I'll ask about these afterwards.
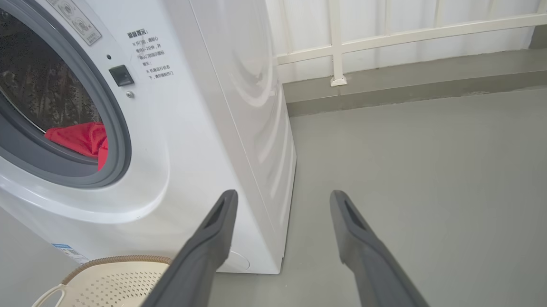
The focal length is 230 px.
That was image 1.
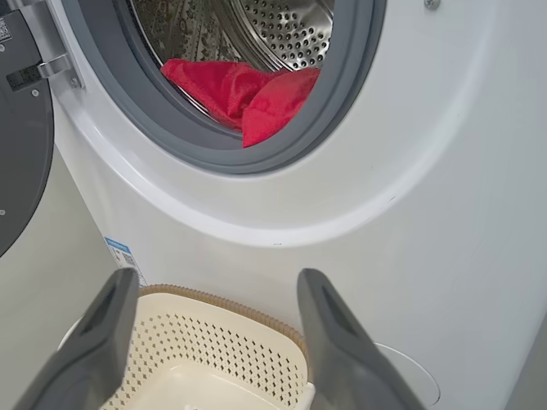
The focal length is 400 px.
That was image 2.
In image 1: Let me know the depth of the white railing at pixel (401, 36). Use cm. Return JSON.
{"estimate_cm": 86.9}

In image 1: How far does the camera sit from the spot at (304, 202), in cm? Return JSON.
{"estimate_cm": 61.9}

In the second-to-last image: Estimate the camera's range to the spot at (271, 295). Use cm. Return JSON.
{"estimate_cm": 44.8}

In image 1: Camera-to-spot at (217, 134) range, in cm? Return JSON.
{"estimate_cm": 26.7}

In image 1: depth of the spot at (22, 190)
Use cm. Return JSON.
{"estimate_cm": 42.1}

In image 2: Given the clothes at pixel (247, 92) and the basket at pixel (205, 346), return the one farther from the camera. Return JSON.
{"estimate": "basket"}

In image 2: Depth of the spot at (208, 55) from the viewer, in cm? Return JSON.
{"estimate_cm": 55.0}

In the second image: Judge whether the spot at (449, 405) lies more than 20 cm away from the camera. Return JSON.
{"estimate": true}

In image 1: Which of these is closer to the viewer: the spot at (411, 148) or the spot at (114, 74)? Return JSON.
{"estimate": "spot at (114, 74)"}

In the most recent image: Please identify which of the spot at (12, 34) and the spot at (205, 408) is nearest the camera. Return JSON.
{"estimate": "spot at (12, 34)"}

